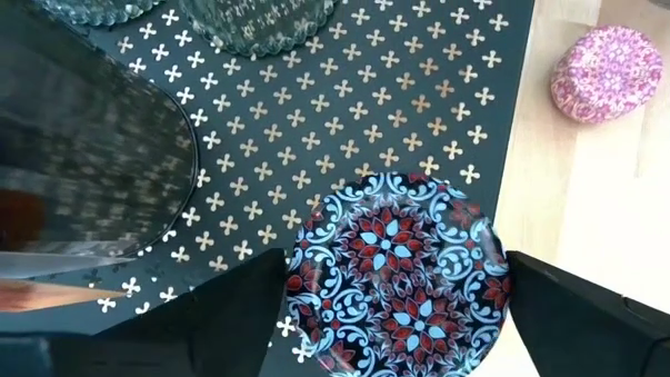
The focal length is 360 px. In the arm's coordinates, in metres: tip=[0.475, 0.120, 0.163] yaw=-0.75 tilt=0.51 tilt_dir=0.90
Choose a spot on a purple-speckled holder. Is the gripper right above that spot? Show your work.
Purple-speckled holder: at (397, 281)
Spot straight below the gripper: (392, 265)
Offset right in the picture ≈ 0.001 m
Offset up in the picture ≈ -0.004 m
Picture right, in the arm's axes = (cos(yaw), sin(yaw)) = (cos(-0.75), sin(-0.75)) = (0.732, -0.682)
Picture up, in the arm's axes = (-sin(yaw), cos(yaw)) = (0.682, 0.732)
Move = offset right × picture right + offset up × picture up = 0.001 × (0.732, -0.682) + (-0.004) × (0.682, 0.732) = (-0.002, -0.004) m
New position = tip + move = (0.475, 0.120) + (-0.002, -0.004) = (0.473, 0.116) m
Length of the move = √((-0.002)² + (-0.004)²) = 0.004 m
Lined up (within 0.02 m)? 0.004 < 0.02, so yes
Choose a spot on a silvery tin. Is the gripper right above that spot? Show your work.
Silvery tin: at (90, 155)
Spot straight below the gripper: (392, 265)
Offset right in the picture ≈ -0.079 m
Offset up in the picture ≈ 0.029 m
Picture right, in the arm's axes = (cos(yaw), sin(yaw)) = (cos(-0.75), sin(-0.75)) = (0.732, -0.682)
Picture up, in the arm's axes = (-sin(yaw), cos(yaw)) = (0.682, 0.732)
Move = offset right × picture right + offset up × picture up = -0.079 × (0.732, -0.682) + 0.029 × (0.682, 0.732) = (-0.038, 0.075) m
New position = tip + move = (0.475, 0.120) + (-0.038, 0.075) = (0.437, 0.195) m
Length of the move = √((-0.038)² + 0.075²) = 0.084 m
Lined up (within 0.02 m)? 0.084 ≥ 0.02, so no
